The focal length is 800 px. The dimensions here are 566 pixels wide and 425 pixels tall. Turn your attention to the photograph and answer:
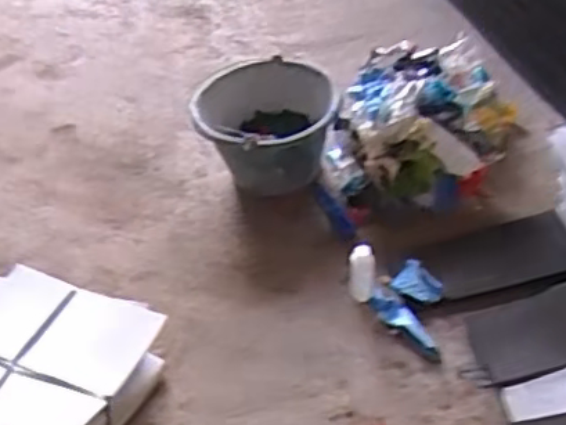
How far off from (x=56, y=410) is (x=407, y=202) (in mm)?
648

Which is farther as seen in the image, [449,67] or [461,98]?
[449,67]

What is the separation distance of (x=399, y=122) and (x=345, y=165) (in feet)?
0.461

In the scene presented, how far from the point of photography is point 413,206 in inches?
52.05

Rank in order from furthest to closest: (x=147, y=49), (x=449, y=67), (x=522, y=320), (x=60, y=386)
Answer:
1. (x=147, y=49)
2. (x=449, y=67)
3. (x=522, y=320)
4. (x=60, y=386)

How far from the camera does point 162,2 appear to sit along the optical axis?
1.920m

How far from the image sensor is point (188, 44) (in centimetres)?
178.2

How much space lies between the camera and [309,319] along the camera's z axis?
1197mm

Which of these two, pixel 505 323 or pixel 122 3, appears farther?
pixel 122 3

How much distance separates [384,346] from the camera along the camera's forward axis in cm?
115.1

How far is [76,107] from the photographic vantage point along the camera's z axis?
1.655 m

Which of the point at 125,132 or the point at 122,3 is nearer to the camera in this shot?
the point at 125,132

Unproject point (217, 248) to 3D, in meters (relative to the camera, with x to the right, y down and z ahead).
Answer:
(-0.109, 0.060, 1.320)

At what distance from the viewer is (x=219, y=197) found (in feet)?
4.637

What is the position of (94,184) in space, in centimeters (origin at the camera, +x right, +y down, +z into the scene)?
(-35.3, -5.2, 147.4)

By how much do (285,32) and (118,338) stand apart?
0.968m

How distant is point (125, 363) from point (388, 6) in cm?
117.7

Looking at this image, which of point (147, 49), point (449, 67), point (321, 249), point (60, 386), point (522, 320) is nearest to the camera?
point (60, 386)

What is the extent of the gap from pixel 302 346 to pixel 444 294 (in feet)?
0.766

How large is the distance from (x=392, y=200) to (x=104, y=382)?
56.2cm

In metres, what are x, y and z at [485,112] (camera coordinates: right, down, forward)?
(0.345, -0.171, 1.384)

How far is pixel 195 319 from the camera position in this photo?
120.9cm

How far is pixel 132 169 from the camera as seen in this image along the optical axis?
1497 millimetres
